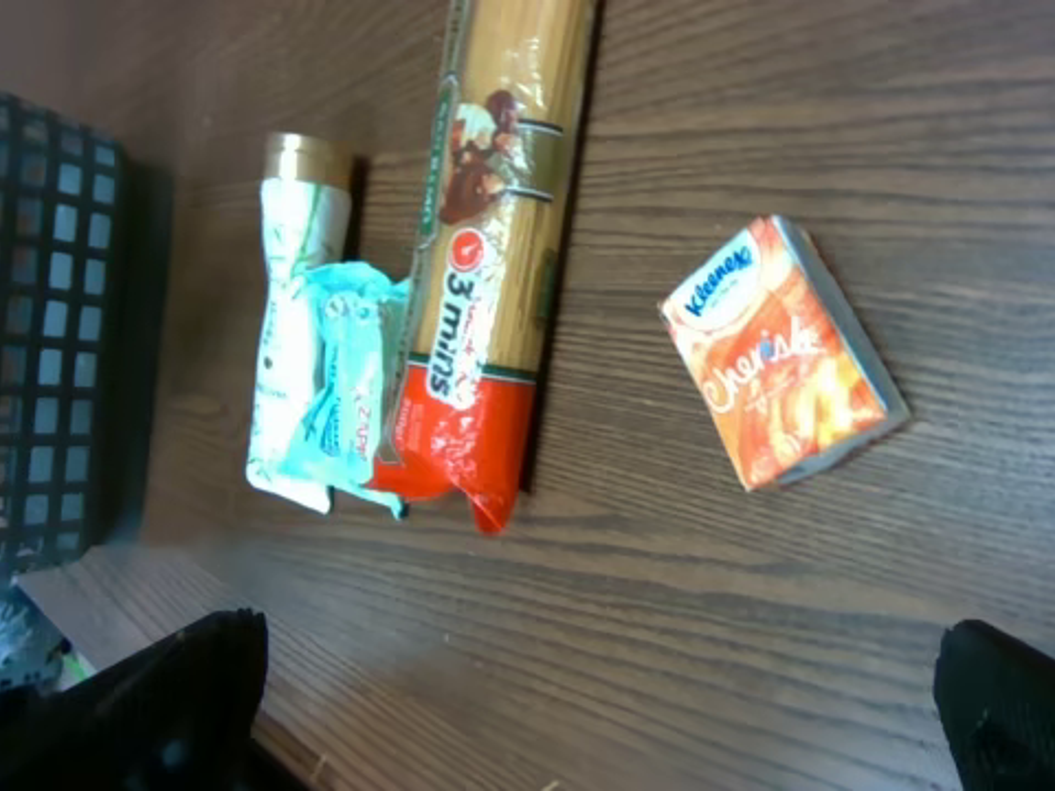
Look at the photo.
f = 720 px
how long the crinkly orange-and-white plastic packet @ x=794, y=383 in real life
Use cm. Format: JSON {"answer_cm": 7.8}
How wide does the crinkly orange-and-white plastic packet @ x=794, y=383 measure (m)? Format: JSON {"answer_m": 0.053}
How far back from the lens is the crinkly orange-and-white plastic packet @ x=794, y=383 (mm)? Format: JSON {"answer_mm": 215}
